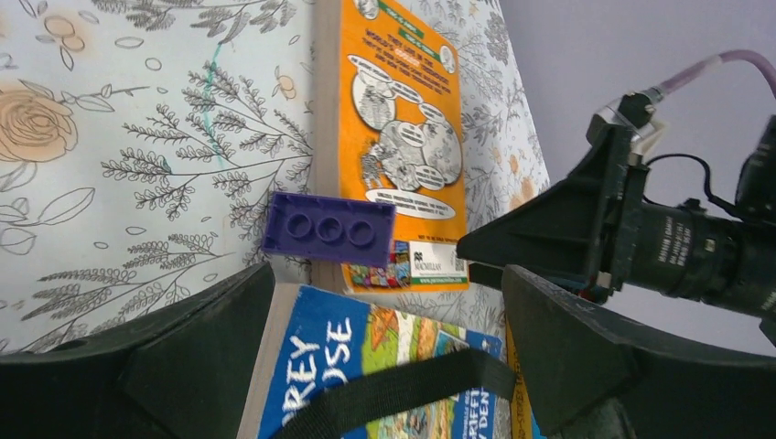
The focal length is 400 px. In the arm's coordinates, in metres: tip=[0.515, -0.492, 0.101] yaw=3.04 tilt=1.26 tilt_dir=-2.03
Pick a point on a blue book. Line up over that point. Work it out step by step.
Blue book: pixel (366, 357)
Where the gripper would land: (309, 280)
Offset right in the picture ≈ 0.044 m
Offset up in the picture ≈ -0.037 m
Picture right, in the arm's axes = (cos(yaw), sin(yaw)) = (cos(3.04), sin(3.04)) = (-0.995, 0.101)
Picture up, in the arm's axes = (-sin(yaw), cos(yaw)) = (-0.101, -0.995)
Move = offset right · picture right + offset up · picture up = 0.044 · (-0.995, 0.101) + (-0.037) · (-0.101, -0.995) = (-0.040, 0.041) m
Target = tip + move = (0.515, -0.492) + (-0.040, 0.041) = (0.475, -0.451) m
Length of the move = √((-0.040)² + 0.041²) = 0.057 m
Lined up before moving (within 0.02 m)? 0.057 ≥ 0.02, so no
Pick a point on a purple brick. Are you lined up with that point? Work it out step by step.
Purple brick: pixel (328, 229)
Where the gripper would land: (309, 280)
Offset right in the picture ≈ 0.012 m
Offset up in the picture ≈ 0.026 m
Picture right, in the arm's axes = (cos(yaw), sin(yaw)) = (cos(3.04), sin(3.04)) = (-0.995, 0.101)
Picture up, in the arm's axes = (-sin(yaw), cos(yaw)) = (-0.101, -0.995)
Move = offset right · picture right + offset up · picture up = 0.012 · (-0.995, 0.101) + 0.026 · (-0.101, -0.995) = (-0.015, -0.025) m
Target = tip + move = (0.515, -0.492) + (-0.015, -0.025) = (0.500, -0.517) m
Length of the move = √((-0.015)² + (-0.025)²) = 0.029 m
Lined up (within 0.02 m)? 0.029 ≥ 0.02, so no
